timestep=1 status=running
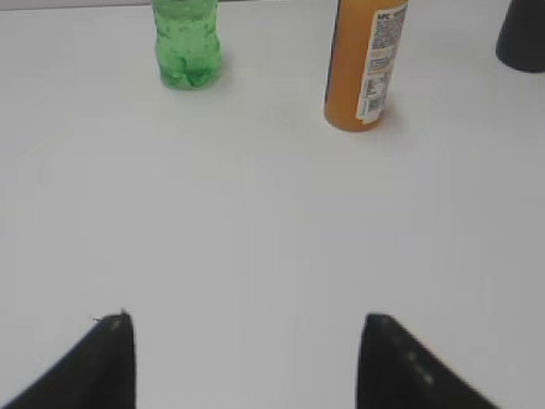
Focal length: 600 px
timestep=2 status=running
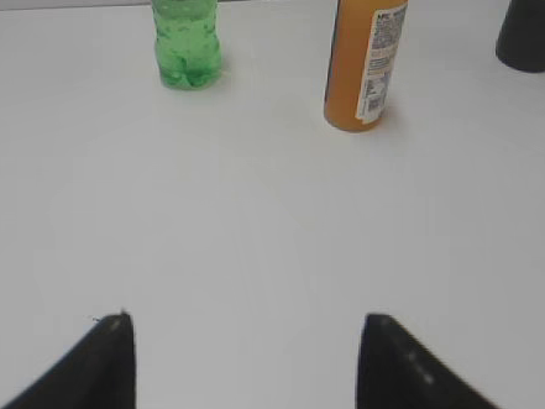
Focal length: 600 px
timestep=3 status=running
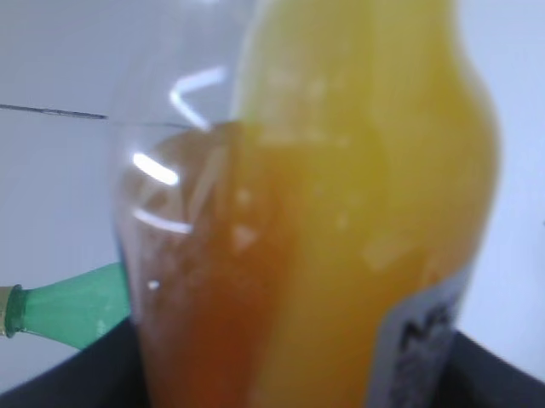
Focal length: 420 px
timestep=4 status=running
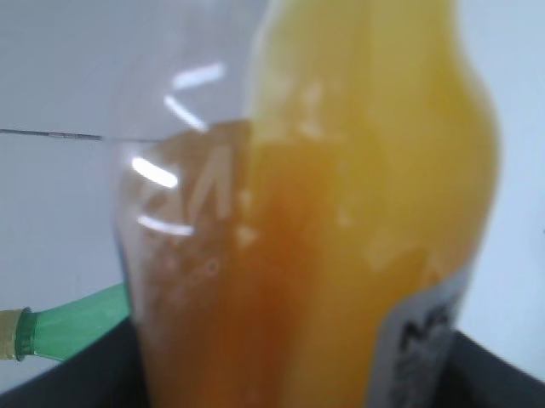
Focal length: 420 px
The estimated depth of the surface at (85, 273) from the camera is 364 mm.
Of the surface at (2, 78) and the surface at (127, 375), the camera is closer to the surface at (127, 375).
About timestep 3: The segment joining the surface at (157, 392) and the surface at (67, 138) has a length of 304 mm.
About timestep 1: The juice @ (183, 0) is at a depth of 489 mm.
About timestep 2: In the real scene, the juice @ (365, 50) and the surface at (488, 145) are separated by 142 mm, point to point.
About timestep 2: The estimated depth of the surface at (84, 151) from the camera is 484 mm.
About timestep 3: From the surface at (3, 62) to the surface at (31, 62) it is 19 mm.
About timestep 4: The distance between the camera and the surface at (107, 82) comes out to 335 mm.
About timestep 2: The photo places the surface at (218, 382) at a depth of 358 mm.
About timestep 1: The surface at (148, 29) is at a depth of 613 mm.
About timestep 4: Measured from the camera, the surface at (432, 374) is 74 mm away.
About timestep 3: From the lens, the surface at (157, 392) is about 85 mm away.
